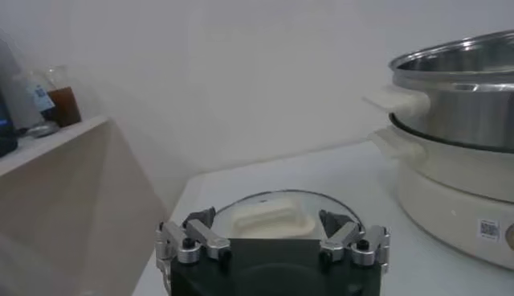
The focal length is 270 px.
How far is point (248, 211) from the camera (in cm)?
36.8
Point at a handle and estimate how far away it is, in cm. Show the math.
Pixel: (404, 102)
Edge pixels: (369, 94), (429, 108)
Apparent size = sqrt((429 - 369)^2 + (108 - 94)^2) = 62 px
Actual size ≈ 7.1 cm
Distance = focal length * actual size / apparent size = 270 * 7.1 / 62 = 30.9 cm
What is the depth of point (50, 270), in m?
0.829
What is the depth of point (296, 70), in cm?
59.8
